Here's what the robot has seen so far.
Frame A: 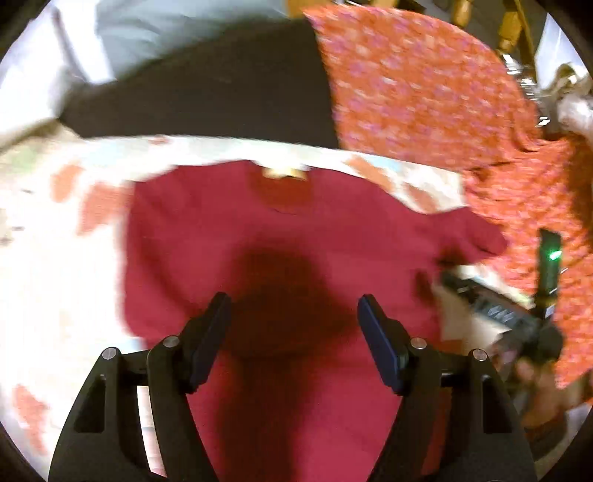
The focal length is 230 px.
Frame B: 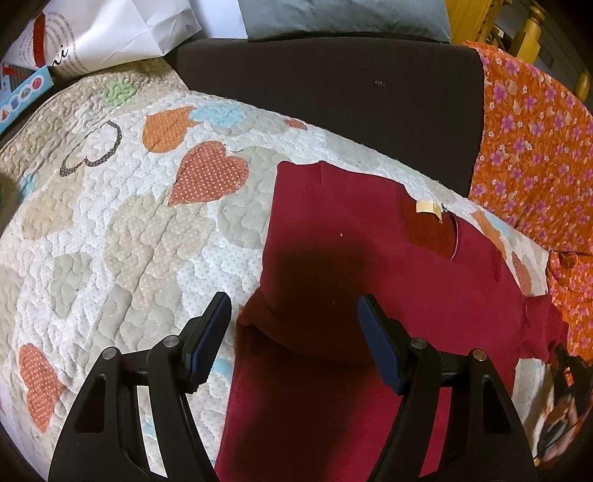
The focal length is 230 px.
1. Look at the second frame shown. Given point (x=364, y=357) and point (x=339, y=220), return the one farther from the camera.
Point (x=339, y=220).
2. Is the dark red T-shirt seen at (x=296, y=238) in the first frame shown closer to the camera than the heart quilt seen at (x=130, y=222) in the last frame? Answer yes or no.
No.
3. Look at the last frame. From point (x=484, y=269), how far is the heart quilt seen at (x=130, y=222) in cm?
Roughly 43.4 centimetres.
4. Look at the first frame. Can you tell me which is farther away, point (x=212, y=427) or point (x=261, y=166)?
Point (x=261, y=166).
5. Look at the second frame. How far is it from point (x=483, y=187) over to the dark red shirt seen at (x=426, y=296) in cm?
Roughly 32.0 centimetres.
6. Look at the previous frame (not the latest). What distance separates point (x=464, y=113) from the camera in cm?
Roughly 36.3 centimetres.
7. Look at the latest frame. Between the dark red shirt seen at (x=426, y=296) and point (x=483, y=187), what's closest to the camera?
The dark red shirt seen at (x=426, y=296).
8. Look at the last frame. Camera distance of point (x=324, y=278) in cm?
Roughly 18.6 centimetres.
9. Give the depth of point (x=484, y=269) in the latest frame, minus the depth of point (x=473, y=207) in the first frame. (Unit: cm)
-21.9 centimetres.
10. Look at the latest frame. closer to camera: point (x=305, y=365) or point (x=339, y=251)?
Point (x=305, y=365).
